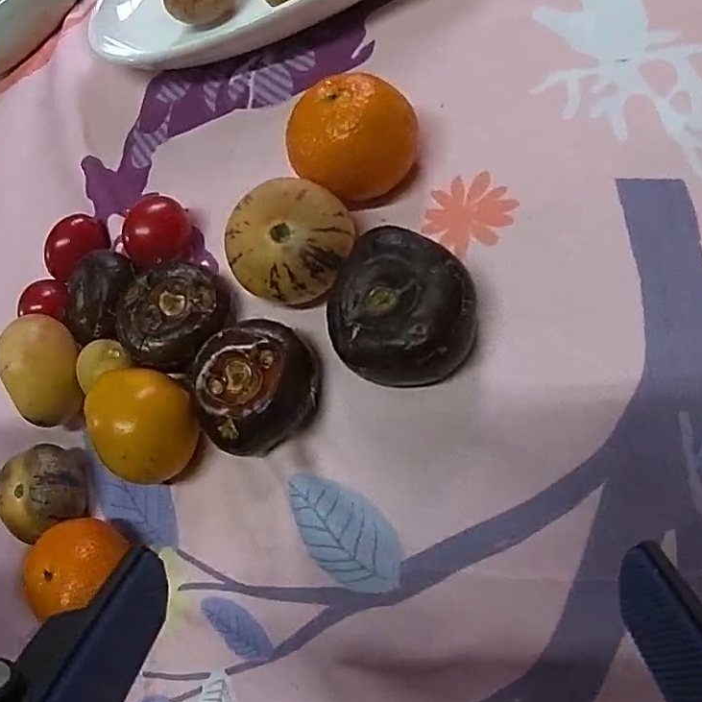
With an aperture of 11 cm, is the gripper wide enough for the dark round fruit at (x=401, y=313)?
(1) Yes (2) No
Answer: (1) Yes
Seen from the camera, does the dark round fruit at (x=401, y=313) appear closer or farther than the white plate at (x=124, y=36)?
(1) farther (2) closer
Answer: (2) closer
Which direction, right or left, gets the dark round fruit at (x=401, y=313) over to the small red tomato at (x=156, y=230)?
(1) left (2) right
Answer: (1) left
